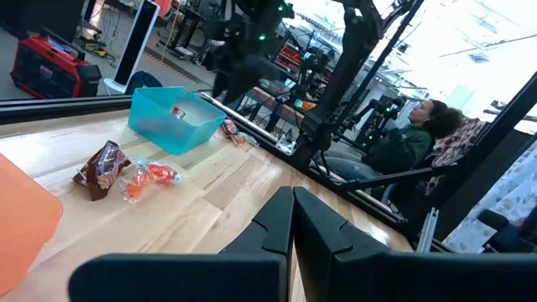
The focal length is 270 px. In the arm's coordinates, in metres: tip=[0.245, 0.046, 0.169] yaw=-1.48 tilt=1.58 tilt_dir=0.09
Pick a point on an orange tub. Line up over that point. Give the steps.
Orange tub: at (30, 208)
Spot straight below the gripper: below the picture
Gap right in the picture: about -0.129 m
Gap up in the picture: about 0.059 m
Picture right, in the arm's axes = (cos(yaw), sin(yaw)) = (cos(-1.48), sin(-1.48)) = (0.091, -0.996)
Picture up, in the arm's axes = (-sin(yaw), cos(yaw)) = (0.996, 0.091)
Move = gap right * picture right + gap up * picture up = -0.129 * (0.091, -0.996) + 0.059 * (0.996, 0.091) = (0.047, 0.134) m
Goal = tip + move = (0.245, 0.046) + (0.047, 0.134) = (0.292, 0.180) m
Distance to move = sqrt(0.047^2 + 0.134^2) = 0.142 m
Lined up already (within 0.02 m)? 0.142 >= 0.02, so no
